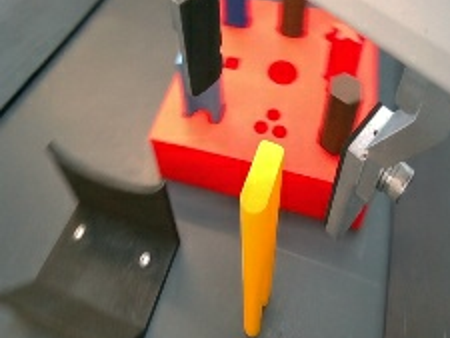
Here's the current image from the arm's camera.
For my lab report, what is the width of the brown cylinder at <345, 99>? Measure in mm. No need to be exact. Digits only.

25

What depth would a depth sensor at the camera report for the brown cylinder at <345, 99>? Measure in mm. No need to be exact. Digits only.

276

